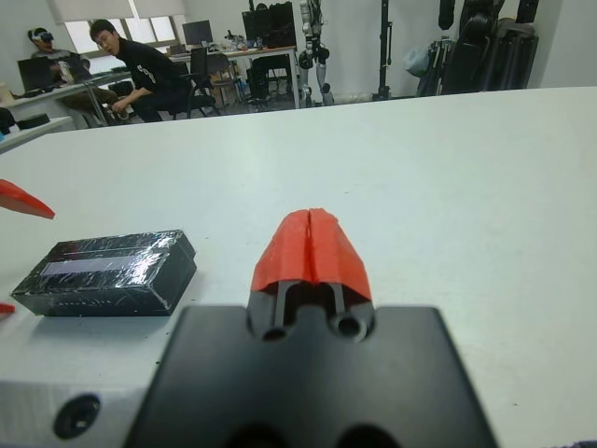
Prompt: How far does point (x=578, y=269) lie from the point of view of this shot?
A: 506 mm B: 293 mm C: 170 mm
Response: C

Prompt: Am I right that point (x=234, y=227) is closer to the camera than point (x=43, y=28), or not?
A: Yes B: No
Response: A

Prompt: Give an estimate of the distance between point (x=234, y=227) and point (x=578, y=269).
A: 142 mm B: 254 mm C: 79 mm
Response: B

Prompt: State how much farther from the camera point (x=360, y=96) is than point (x=386, y=251).
A: 2830 mm B: 1586 mm C: 5050 mm
Response: A

Prompt: Does point (x=228, y=144) lie farther from the camera than point (x=44, y=13)?
A: No B: Yes
Response: A

Prompt: Any idea how far point (x=228, y=144) is from point (x=386, y=251)?
A: 195 mm B: 679 mm C: 364 mm
Response: C

Prompt: What is the direct line distance between point (x=44, y=13) and point (x=360, y=96)?
A: 5053 mm B: 2240 mm C: 3364 mm D: 1491 mm
Response: C

